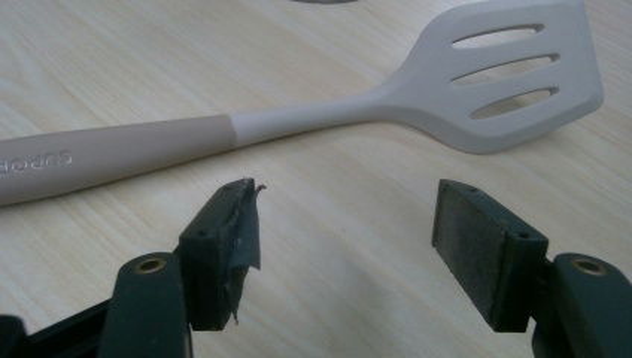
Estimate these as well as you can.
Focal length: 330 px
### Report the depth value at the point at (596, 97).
17.4 cm

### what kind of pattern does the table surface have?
It has a light wood grain pattern.

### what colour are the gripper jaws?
The gripper jaws are black.

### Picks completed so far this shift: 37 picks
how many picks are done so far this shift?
37 picks

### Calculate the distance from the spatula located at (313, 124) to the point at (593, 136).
17.8 cm

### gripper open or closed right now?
It's open.

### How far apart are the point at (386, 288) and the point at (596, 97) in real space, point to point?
15.7 cm

